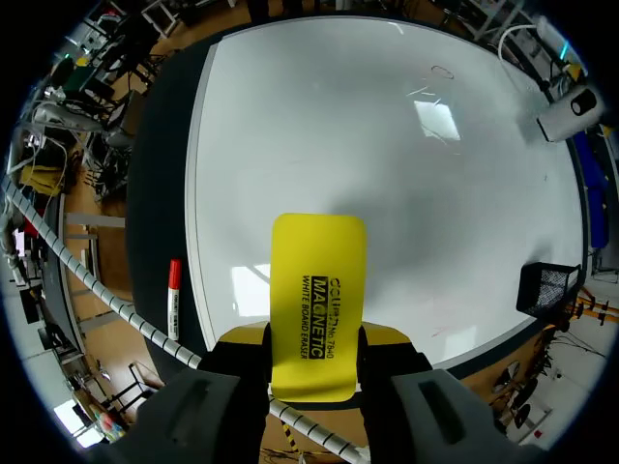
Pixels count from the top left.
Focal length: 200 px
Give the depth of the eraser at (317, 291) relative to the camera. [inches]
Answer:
~3.7 in
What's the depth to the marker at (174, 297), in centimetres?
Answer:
~20.7 cm
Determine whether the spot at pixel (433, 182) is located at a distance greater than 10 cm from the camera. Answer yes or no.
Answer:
Yes
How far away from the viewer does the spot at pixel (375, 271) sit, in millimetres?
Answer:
~195 mm
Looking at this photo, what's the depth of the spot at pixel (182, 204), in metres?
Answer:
~0.213 m
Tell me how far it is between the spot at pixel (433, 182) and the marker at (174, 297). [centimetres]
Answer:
~33.9 cm
